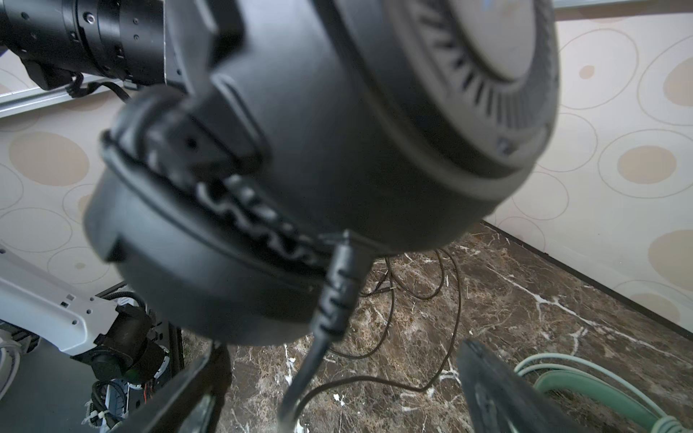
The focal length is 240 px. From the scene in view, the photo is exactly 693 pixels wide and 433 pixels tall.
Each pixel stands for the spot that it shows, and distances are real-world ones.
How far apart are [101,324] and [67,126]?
0.388 meters

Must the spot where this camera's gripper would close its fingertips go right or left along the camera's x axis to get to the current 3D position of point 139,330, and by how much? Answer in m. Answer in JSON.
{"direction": "left", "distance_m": 0.346}

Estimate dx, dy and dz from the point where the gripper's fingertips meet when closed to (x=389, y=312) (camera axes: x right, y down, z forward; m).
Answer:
(0.086, 0.131, 0.385)

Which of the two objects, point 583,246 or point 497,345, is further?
point 583,246

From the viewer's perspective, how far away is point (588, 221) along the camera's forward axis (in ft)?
1.495

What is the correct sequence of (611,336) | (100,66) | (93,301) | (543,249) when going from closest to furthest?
(100,66)
(93,301)
(611,336)
(543,249)

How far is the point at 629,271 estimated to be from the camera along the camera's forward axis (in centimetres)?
43.5

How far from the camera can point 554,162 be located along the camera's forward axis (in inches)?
18.21

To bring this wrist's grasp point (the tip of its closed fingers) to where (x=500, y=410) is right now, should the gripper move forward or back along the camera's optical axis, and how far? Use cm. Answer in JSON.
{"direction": "back", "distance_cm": 2.2}

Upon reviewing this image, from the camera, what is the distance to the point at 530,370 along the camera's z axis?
368 millimetres

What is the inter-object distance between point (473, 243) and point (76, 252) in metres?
0.941

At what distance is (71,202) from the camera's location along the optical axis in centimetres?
53.3

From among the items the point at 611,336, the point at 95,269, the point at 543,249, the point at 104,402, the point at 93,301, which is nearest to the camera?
the point at 93,301

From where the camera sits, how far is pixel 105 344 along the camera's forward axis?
0.361 meters

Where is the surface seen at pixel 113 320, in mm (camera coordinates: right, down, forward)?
(-367, 158, 382)

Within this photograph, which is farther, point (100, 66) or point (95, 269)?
point (95, 269)

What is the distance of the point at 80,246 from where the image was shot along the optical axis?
0.577 m

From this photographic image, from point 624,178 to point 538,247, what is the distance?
0.672ft

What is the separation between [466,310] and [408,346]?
0.130 m

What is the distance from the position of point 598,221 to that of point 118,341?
0.836 metres

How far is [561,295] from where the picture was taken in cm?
44.9

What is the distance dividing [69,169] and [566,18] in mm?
943

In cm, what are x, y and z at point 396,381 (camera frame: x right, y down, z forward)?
(8.1, 25.4, 39.2)

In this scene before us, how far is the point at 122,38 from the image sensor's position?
0.155 metres

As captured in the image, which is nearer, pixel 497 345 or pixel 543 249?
pixel 497 345

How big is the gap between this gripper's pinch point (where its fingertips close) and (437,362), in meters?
0.390

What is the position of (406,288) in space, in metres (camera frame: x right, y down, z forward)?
(0.126, 0.147, 0.511)
